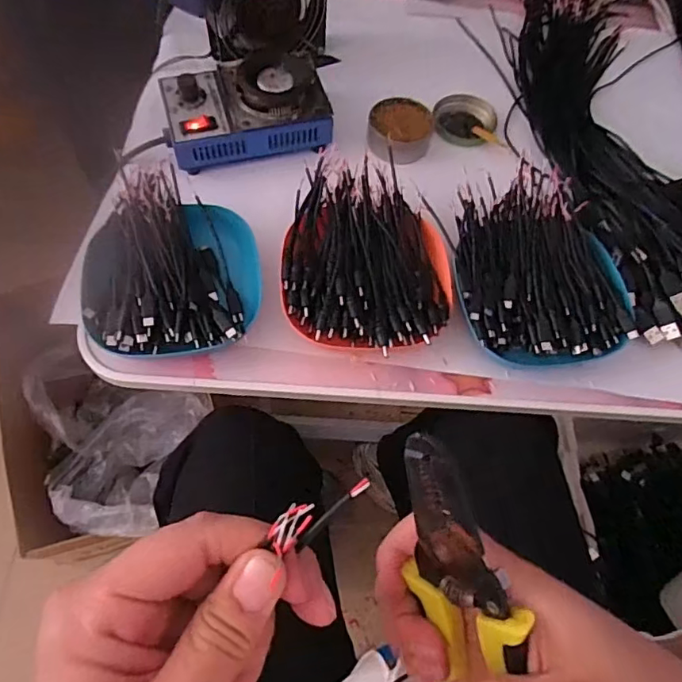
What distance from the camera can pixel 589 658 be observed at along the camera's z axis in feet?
0.631

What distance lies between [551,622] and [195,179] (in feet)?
1.384

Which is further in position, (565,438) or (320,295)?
(565,438)

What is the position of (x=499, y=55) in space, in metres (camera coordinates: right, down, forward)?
(0.176, -0.318, 0.615)

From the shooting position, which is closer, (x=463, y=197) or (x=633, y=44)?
(x=463, y=197)

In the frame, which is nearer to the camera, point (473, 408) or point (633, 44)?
point (473, 408)

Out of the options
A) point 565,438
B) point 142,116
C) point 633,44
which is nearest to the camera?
point 142,116

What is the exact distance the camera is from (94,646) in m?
0.158

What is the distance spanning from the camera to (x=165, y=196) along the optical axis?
1.520ft

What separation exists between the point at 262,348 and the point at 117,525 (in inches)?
13.17

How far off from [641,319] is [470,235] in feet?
0.528

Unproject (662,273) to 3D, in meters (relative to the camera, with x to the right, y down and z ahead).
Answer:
(0.277, -0.058, 0.476)

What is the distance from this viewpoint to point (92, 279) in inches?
17.10

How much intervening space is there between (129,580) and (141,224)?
34.2 centimetres

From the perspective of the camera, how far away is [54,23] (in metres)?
1.150

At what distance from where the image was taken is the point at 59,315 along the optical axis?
460mm

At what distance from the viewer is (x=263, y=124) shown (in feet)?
1.699

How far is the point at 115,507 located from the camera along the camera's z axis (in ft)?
2.092

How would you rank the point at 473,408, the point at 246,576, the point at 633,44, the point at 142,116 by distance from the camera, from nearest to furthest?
the point at 246,576
the point at 473,408
the point at 142,116
the point at 633,44

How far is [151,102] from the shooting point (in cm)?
55.6

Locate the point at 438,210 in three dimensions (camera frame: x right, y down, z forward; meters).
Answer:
(0.086, -0.115, 0.486)

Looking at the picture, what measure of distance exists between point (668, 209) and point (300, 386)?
363 millimetres

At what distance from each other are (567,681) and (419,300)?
0.969ft
